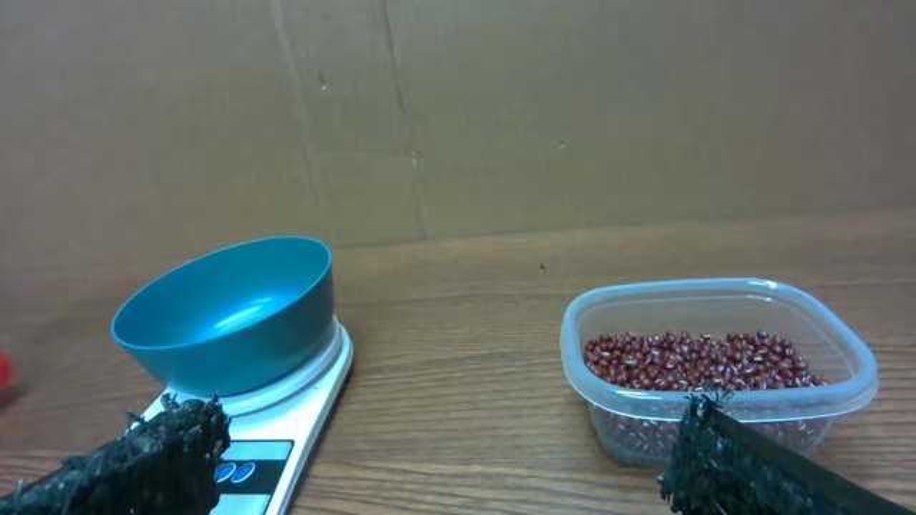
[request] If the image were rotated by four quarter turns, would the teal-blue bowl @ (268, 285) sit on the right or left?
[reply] Left
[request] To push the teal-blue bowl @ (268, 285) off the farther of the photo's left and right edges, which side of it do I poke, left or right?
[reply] Left
